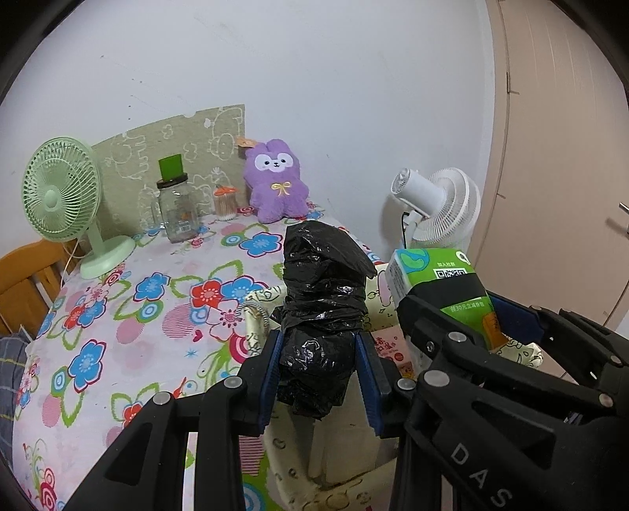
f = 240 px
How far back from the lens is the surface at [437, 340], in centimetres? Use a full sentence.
The camera is separated from the surface at [437, 340] by 8.2 centimetres.
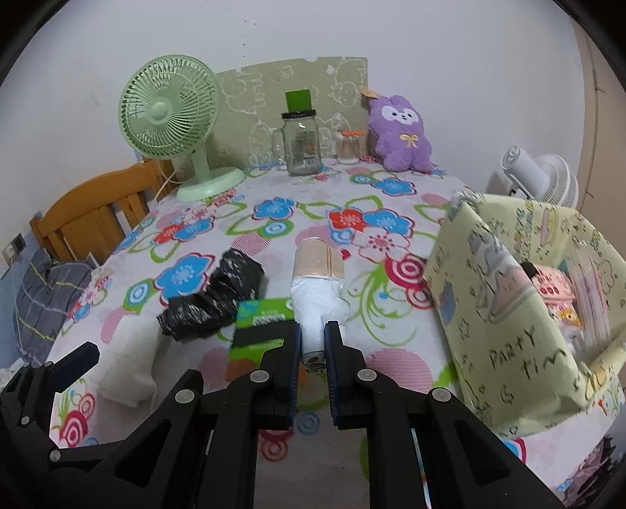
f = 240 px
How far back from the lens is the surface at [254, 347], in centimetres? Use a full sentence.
The camera is separated from the surface at [254, 347] by 15.4 centimetres.
